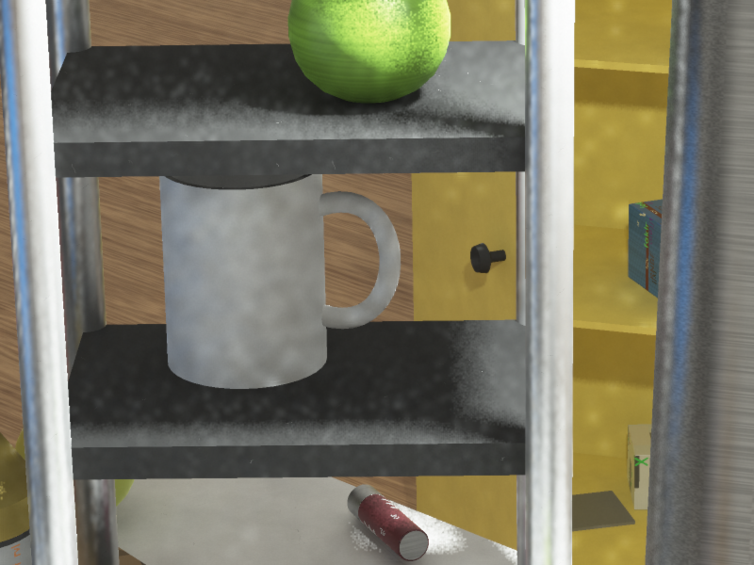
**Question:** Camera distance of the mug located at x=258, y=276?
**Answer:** 4.5 feet

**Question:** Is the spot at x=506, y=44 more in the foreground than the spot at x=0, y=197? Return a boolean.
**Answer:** true

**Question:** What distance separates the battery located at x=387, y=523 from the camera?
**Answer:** 5.2 feet

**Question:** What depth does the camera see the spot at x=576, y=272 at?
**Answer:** 9.9 feet

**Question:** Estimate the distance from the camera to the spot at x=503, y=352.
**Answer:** 4.7 feet

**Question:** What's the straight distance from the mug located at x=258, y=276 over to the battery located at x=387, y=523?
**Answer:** 0.8 feet

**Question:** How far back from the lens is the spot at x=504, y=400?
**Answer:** 4.5 feet

